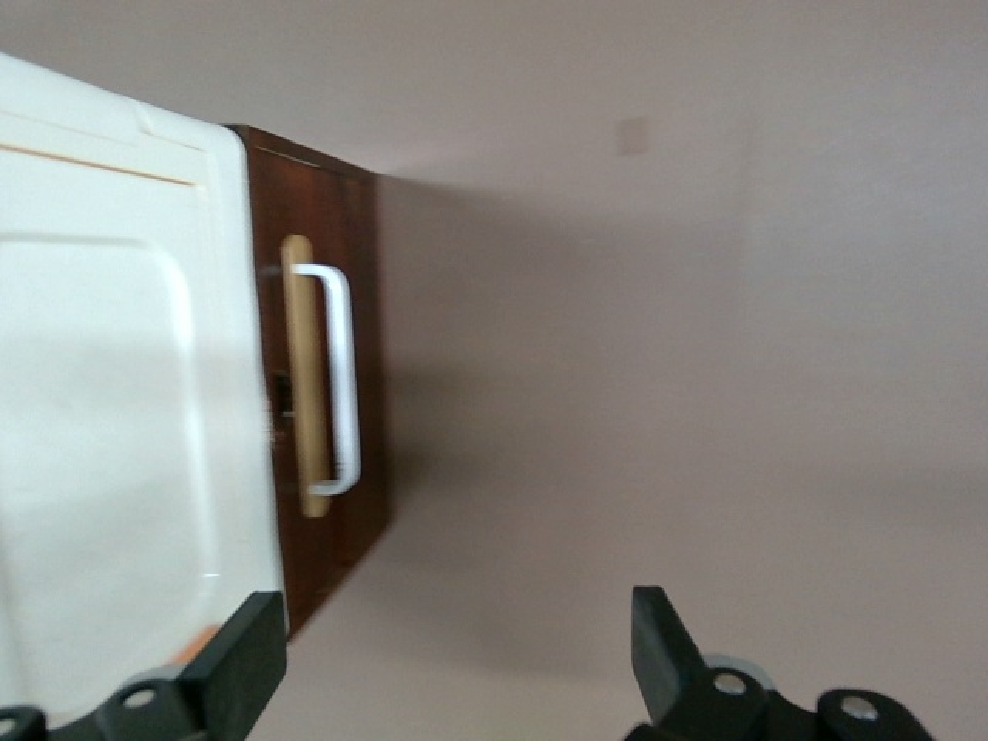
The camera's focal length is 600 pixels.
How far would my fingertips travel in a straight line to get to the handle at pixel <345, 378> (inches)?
approx. 11.7 inches
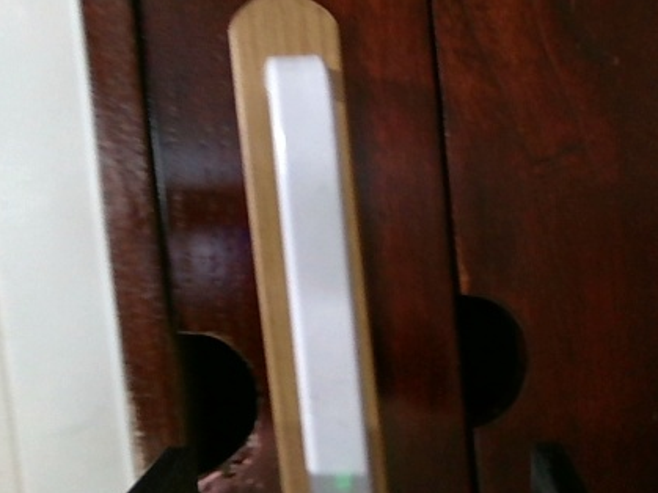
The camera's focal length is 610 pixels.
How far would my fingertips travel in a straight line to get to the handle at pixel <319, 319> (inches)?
approx. 1.6 inches
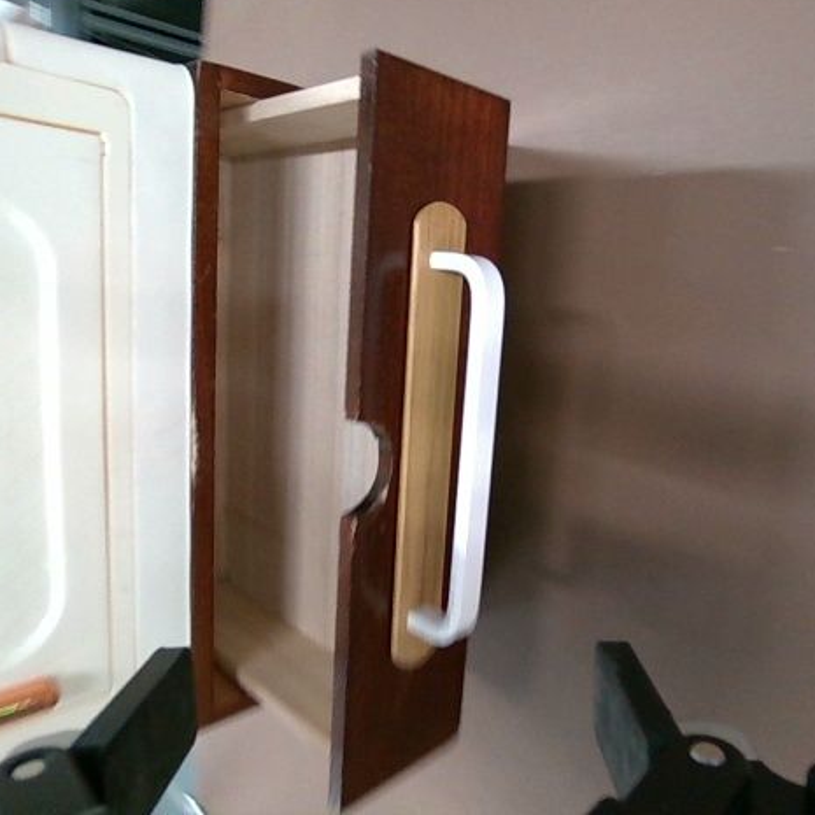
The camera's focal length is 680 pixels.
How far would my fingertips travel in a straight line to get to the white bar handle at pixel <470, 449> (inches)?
approx. 4.7 inches
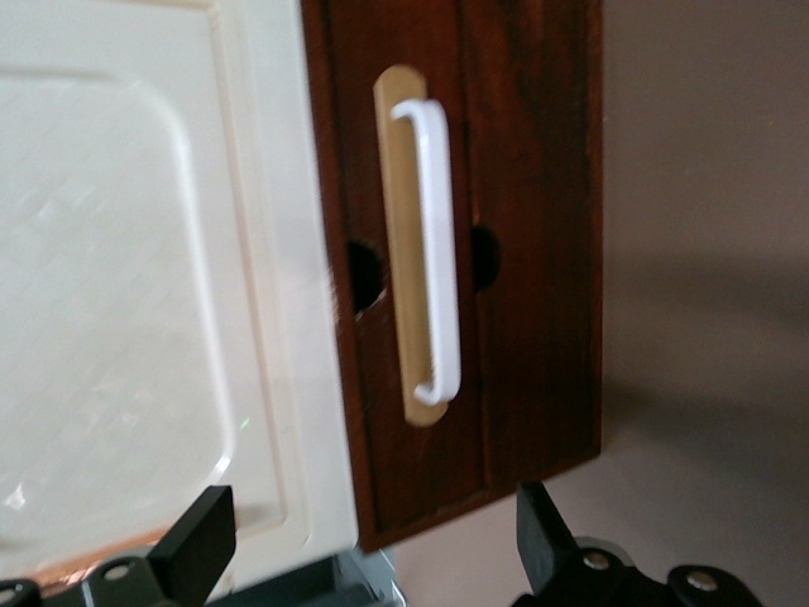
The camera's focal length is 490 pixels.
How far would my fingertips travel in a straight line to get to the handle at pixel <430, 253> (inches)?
approx. 4.8 inches
